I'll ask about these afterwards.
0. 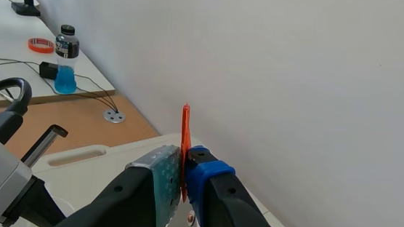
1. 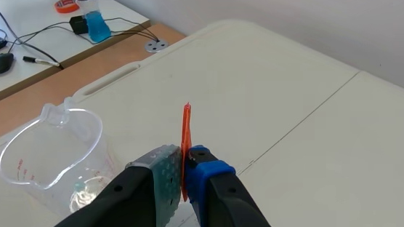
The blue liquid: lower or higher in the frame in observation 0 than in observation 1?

lower

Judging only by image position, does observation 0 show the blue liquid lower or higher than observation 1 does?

lower

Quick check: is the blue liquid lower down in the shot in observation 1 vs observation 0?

no

